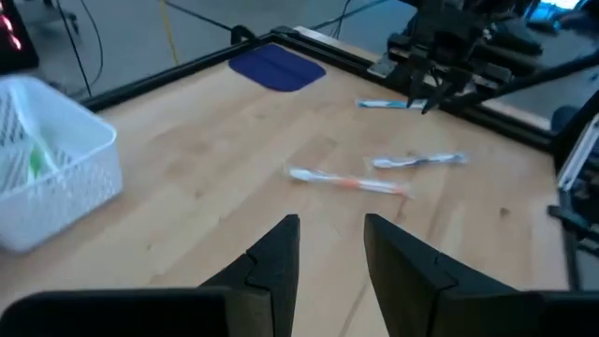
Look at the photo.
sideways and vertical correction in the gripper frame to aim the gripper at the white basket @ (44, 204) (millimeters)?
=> Go 269 mm left and 78 mm down.
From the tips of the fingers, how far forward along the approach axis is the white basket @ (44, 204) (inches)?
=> 6.8 in more.
